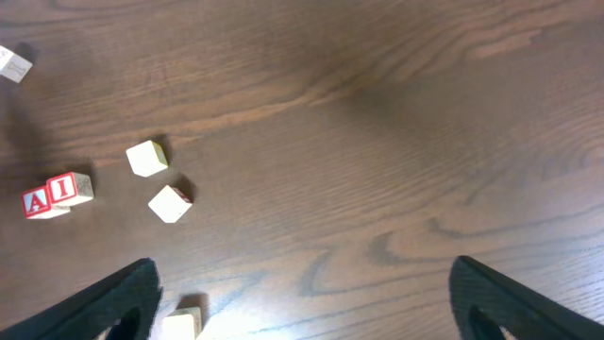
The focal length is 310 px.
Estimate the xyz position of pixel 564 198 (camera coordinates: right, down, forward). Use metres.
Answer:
(0.337, 0.038, 0.385)

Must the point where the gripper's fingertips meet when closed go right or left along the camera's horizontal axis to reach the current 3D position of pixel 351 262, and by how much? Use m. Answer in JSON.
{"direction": "right", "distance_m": 0.063}

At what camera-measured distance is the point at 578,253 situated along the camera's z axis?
0.373 meters

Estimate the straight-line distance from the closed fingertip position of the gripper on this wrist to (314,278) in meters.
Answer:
0.283

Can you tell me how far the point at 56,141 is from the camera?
0.381 metres

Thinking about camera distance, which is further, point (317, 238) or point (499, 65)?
point (499, 65)

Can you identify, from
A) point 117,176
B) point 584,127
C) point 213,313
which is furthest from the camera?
point 584,127

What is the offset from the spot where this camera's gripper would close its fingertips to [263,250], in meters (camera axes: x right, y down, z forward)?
(-0.042, 0.063, 0.270)

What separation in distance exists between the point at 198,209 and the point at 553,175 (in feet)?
1.478

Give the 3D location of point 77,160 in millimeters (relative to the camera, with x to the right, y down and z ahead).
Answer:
(-275, -11, 377)

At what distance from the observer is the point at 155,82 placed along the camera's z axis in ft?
1.303

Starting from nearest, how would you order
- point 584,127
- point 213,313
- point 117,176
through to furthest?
point 213,313, point 117,176, point 584,127

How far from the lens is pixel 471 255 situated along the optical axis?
14.55 inches

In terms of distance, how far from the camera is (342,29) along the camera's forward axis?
416 mm

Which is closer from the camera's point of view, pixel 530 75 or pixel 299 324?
pixel 299 324

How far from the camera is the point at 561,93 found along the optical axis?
1.341 feet

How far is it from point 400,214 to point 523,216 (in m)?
0.156

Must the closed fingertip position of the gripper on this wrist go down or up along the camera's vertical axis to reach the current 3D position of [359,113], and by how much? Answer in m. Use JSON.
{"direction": "up", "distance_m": 0.106}

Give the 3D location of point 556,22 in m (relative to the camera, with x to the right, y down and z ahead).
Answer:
(0.361, -0.206, 0.427)

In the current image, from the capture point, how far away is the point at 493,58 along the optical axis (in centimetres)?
41.5

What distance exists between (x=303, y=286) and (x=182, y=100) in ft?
0.907

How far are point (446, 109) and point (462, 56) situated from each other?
8.2 cm

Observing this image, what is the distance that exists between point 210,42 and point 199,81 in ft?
0.191

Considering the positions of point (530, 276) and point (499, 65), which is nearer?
point (530, 276)

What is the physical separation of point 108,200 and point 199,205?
0.112 metres

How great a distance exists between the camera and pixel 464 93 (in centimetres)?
40.5

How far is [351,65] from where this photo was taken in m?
0.407
